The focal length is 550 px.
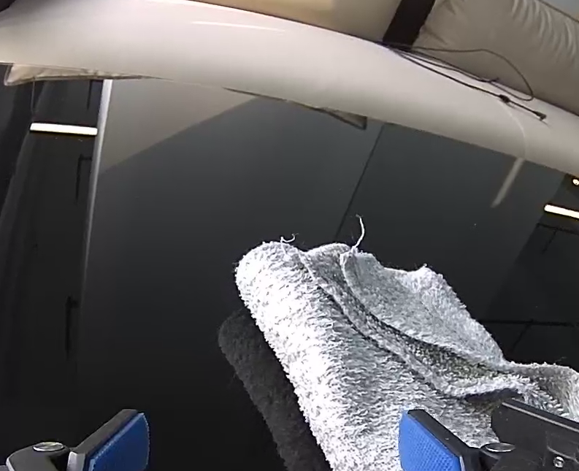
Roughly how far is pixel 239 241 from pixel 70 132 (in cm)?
15.6

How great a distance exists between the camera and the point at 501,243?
41.2cm

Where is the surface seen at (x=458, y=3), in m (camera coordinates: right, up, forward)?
(0.493, 0.690, 1.454)

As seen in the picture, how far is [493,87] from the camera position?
128.2cm

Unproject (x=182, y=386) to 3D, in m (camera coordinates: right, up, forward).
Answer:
(-0.042, -0.059, 0.206)

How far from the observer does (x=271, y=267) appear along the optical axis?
23.5cm

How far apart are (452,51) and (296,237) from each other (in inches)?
54.59

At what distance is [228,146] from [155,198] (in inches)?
4.08

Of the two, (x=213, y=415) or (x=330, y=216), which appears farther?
(x=330, y=216)

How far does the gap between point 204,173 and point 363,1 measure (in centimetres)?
112.8

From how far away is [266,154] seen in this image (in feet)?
1.351

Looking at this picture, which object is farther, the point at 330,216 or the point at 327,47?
the point at 327,47

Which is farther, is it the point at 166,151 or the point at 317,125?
the point at 317,125

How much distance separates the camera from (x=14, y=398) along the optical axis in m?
0.176

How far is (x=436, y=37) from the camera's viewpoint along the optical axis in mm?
1522

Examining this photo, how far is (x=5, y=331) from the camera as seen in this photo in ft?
0.659

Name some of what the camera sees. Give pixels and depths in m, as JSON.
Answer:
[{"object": "bench sofa", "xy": [301, 71], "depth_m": 0.861}, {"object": "grey towel", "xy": [374, 355], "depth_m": 0.198}, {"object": "glossy black table", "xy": [127, 247], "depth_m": 0.271}]

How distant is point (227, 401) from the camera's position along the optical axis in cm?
20.6
